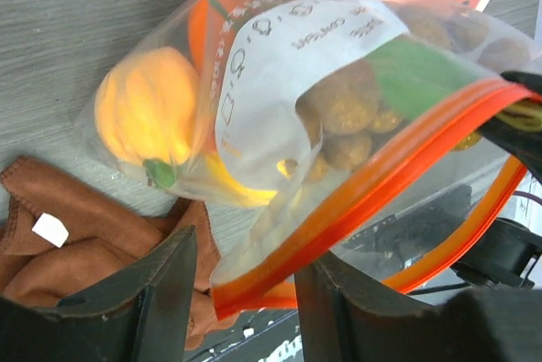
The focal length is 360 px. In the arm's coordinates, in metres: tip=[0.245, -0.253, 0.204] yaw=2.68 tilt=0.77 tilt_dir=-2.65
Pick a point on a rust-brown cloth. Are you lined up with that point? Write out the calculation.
Rust-brown cloth: at (27, 270)
Spot straight below the gripper: (137, 159)
Offset right in the picture ≈ -0.093 m
Offset up in the picture ≈ -0.074 m
Picture right, in the arm's axes = (cos(yaw), sin(yaw)) = (cos(2.68), sin(2.68)) = (-0.895, 0.445)
Picture up, in the arm's axes = (-sin(yaw), cos(yaw)) = (-0.445, -0.895)
Move = offset right · picture right + offset up · picture up = -0.093 · (-0.895, 0.445) + (-0.074) · (-0.445, -0.895) = (0.116, 0.025) m
Goal = tip + move = (0.245, -0.253) + (0.116, 0.025) = (0.361, -0.228) m
Distance to move = √(0.116² + 0.025²) = 0.119 m
Lined up (within 0.02 m)? 0.119 ≥ 0.02, so no
